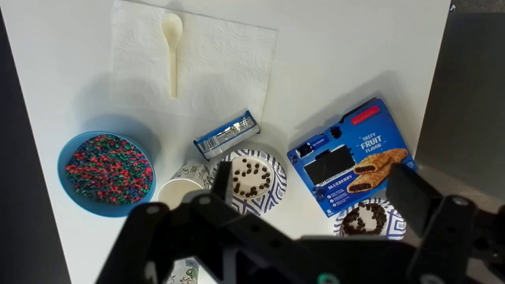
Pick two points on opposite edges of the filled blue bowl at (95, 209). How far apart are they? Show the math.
True size ~ 16.2 cm
Opposite edges: (69, 196), (141, 150)
Size in pixels = sqrt((141 - 69)**2 + (196 - 150)**2) = 85 px
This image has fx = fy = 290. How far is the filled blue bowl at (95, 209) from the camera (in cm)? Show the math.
Distance from the camera = focal length * true size / size in pixels = 290 * 16.2 / 85 = 55.3 cm
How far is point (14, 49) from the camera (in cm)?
51.1
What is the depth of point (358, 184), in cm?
54.6
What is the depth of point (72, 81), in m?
0.531
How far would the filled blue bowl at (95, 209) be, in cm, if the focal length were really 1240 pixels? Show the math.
Distance from the camera = focal length * true size / size in pixels = 1240 * 16.2 / 85 = 236.3 cm
